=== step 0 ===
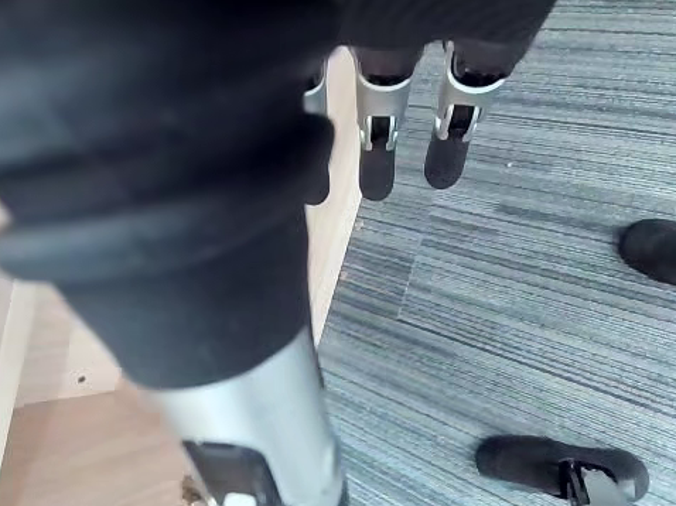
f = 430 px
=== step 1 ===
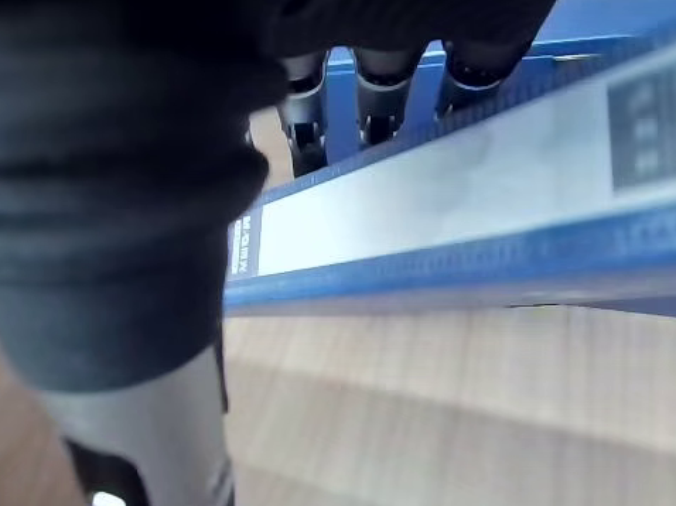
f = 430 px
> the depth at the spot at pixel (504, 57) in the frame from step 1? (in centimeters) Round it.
Approximately 11cm.
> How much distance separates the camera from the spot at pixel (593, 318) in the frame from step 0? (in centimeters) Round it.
Approximately 53cm.
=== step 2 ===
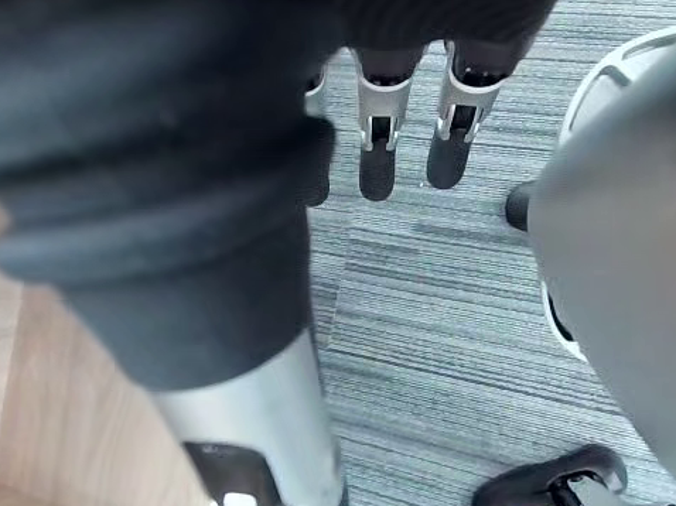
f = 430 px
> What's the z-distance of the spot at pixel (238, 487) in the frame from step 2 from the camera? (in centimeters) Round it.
Approximately 6cm.
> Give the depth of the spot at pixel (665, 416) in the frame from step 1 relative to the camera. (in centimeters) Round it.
Approximately 24cm.
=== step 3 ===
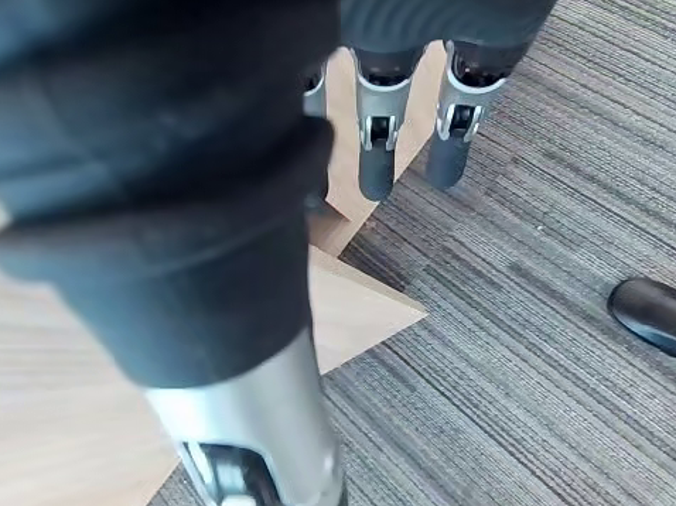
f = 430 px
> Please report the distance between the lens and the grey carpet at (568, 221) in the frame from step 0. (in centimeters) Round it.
Approximately 56cm.
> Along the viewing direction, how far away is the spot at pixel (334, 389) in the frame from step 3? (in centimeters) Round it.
Approximately 62cm.
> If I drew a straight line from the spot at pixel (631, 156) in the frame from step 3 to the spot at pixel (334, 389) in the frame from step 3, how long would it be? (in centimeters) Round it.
Approximately 50cm.
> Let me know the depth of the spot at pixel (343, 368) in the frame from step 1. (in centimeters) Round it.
Approximately 33cm.
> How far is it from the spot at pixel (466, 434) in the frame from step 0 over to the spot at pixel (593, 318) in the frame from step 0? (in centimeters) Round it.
Approximately 22cm.
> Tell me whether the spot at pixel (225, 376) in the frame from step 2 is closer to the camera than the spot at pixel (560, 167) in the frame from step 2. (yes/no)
Yes.
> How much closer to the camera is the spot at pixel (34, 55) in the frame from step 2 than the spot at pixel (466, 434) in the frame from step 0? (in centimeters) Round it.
54cm.
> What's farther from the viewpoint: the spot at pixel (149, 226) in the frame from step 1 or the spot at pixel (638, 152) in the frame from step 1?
The spot at pixel (638, 152) in the frame from step 1.
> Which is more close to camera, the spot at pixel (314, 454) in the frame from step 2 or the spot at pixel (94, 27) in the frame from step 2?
The spot at pixel (94, 27) in the frame from step 2.
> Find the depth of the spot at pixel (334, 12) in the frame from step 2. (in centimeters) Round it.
Approximately 6cm.
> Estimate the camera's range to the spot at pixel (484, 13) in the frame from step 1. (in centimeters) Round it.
Approximately 8cm.
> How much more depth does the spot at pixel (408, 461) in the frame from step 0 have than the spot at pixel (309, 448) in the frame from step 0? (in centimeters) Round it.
Approximately 55cm.
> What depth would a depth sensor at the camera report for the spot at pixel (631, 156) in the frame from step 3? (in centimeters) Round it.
Approximately 56cm.
